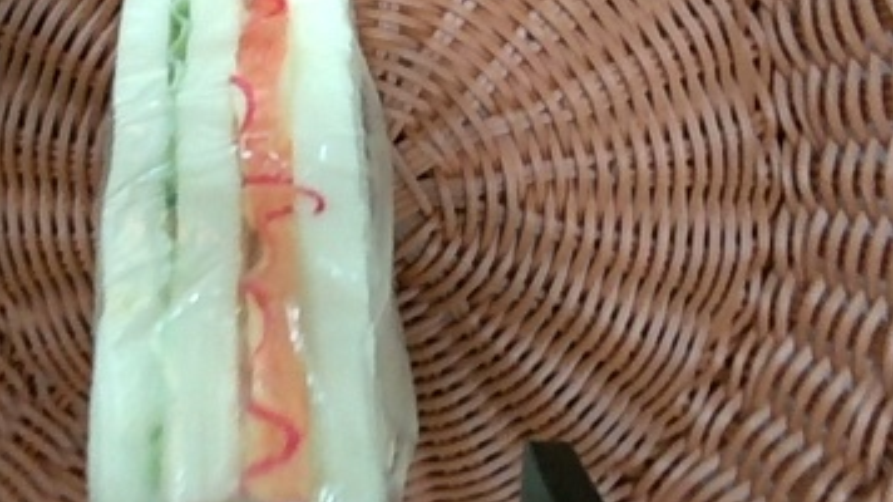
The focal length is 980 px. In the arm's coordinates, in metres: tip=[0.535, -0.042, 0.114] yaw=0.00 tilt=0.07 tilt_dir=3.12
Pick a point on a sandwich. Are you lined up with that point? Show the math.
Sandwich: at (247, 309)
Going straight down, the gripper lands at: (243, 455)
Offset right in the picture ≈ 0.001 m
Offset up in the picture ≈ 0.025 m
Picture right, in the arm's axes = (cos(yaw), sin(yaw)) = (cos(0.00), sin(0.00)) = (1.000, 0.000)
Picture up, in the arm's axes = (-sin(yaw), cos(yaw)) = (0.000, 1.000)
Move = offset right · picture right + offset up · picture up = 0.001 · (1.000, 0.000) + 0.025 · (0.000, 1.000) = (0.001, 0.025) m
New position = tip + move = (0.535, -0.042) + (0.001, 0.025) = (0.536, -0.017) m
Distance to move = √(0.001² + 0.025²) = 0.025 m
Lined up (within 0.02 m)? 0.025 ≥ 0.02, so no
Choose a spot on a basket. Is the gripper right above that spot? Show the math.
Basket: at (711, 181)
Going straight down, the gripper lands at: (243, 455)
Offset right in the picture ≈ 0.107 m
Offset up in the picture ≈ 0.028 m
Picture right, in the arm's axes = (cos(yaw), sin(yaw)) = (cos(0.00), sin(0.00)) = (1.000, 0.000)
Picture up, in the arm's axes = (-sin(yaw), cos(yaw)) = (0.000, 1.000)
Move = offset right · picture right + offset up · picture up = 0.107 · (1.000, 0.000) + 0.028 · (0.000, 1.000) = (0.107, 0.028) m
New position = tip + move = (0.535, -0.042) + (0.107, 0.028) = (0.642, -0.014) m
Distance to move = √(0.107² + 0.028²) = 0.111 m
Lined up (within 0.02 m)? 0.111 ≥ 0.02, so no
